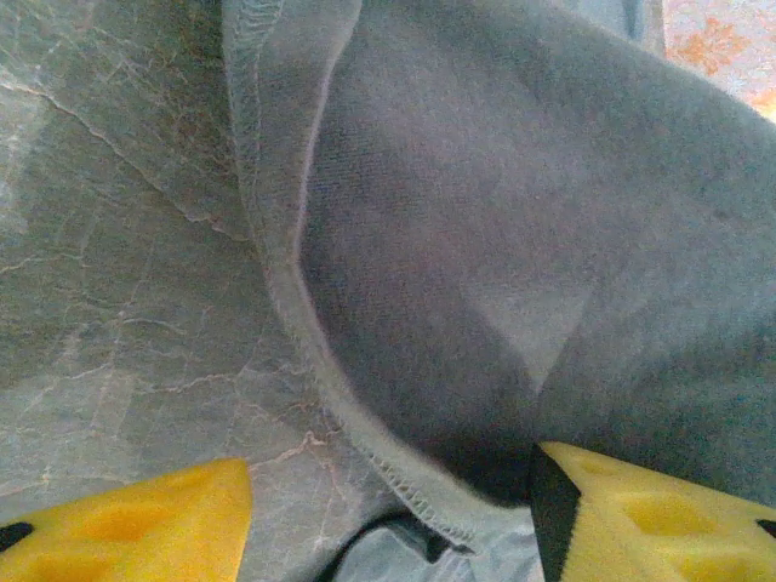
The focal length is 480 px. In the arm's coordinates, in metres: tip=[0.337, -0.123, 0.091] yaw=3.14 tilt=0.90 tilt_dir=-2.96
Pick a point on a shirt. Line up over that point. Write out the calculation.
Shirt: at (509, 218)
Spot straight below the gripper: (184, 362)
Gap right in the image ~ 0.034 m
Gap up in the image ~ 0.045 m
Image right, in the arm's axes = (cos(yaw), sin(yaw)) = (cos(3.14), sin(3.14)) = (-1.000, 0.002)
Image up, in the arm's axes = (-sin(yaw), cos(yaw)) = (-0.002, -1.000)
Move = gap right * image right + gap up * image up = 0.034 * (-1.000, 0.002) + 0.045 * (-0.002, -1.000) = (-0.034, -0.045) m
Target = tip + move = (0.337, -0.123) + (-0.034, -0.045) = (0.303, -0.168) m
Length of the move = sqrt((-0.034)**2 + (-0.045)**2) = 0.056 m
Lined up to begin with (within 0.02 m)? 0.056 >= 0.02, so no
